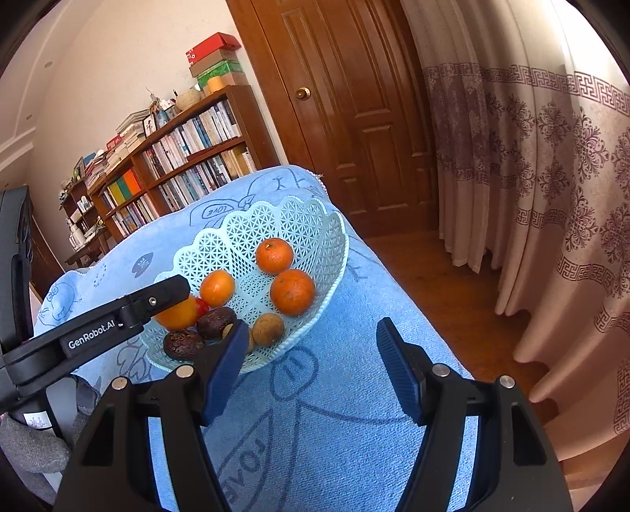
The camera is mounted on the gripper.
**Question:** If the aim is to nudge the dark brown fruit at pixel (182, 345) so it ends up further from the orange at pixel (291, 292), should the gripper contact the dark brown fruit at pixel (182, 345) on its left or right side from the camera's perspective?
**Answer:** right

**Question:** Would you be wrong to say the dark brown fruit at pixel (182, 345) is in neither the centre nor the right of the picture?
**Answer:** no

